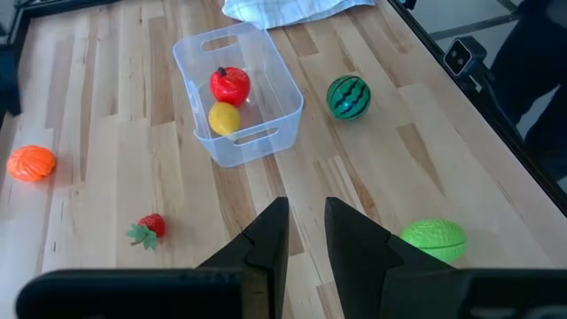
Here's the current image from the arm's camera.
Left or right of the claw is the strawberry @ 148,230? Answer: left
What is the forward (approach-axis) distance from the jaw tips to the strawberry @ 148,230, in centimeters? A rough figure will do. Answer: 19
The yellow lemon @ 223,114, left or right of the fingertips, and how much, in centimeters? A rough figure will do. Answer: 10 left
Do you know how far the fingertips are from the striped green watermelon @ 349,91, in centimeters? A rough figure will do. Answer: 32
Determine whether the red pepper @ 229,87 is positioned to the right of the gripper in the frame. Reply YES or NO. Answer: NO
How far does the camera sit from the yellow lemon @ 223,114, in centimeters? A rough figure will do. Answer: 39
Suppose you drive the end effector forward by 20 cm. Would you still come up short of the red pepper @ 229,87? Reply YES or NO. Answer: YES
